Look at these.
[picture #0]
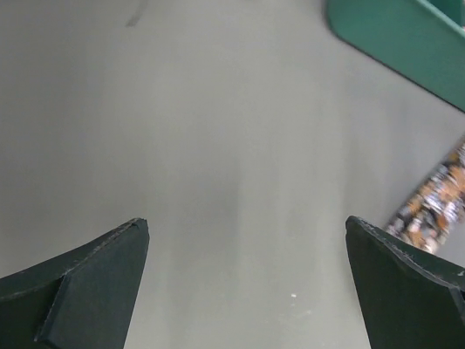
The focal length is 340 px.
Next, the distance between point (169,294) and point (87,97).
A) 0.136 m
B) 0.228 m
A
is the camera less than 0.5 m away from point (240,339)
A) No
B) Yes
B
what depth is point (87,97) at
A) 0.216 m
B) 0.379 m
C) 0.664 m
A
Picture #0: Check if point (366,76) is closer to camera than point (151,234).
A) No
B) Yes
A
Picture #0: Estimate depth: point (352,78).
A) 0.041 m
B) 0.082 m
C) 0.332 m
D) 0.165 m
C
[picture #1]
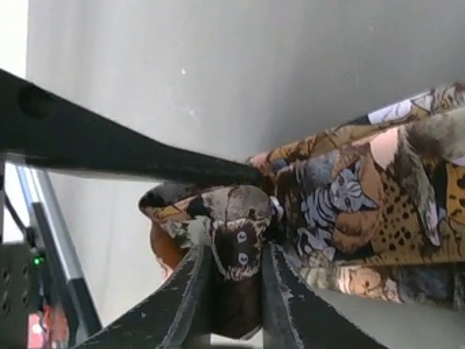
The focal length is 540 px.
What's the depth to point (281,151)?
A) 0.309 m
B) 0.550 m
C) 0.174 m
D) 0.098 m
C
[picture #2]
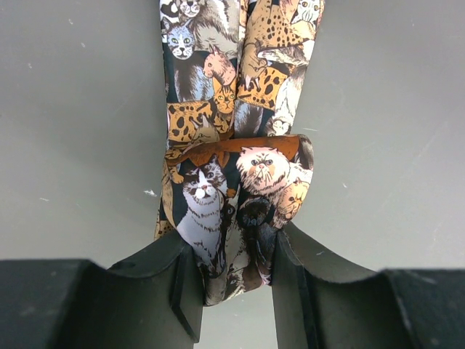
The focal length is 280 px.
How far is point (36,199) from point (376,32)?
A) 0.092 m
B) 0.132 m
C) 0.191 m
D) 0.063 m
C
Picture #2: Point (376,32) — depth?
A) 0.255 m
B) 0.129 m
B
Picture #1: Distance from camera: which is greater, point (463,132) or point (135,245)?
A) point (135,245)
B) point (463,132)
A
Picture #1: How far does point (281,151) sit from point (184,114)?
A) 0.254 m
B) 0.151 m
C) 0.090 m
C
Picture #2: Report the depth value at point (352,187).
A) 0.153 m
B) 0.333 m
A
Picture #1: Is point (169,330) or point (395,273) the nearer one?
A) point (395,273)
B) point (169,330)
B
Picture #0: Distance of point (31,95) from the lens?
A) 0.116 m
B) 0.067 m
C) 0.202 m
C
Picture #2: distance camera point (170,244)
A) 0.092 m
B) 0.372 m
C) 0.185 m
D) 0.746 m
A
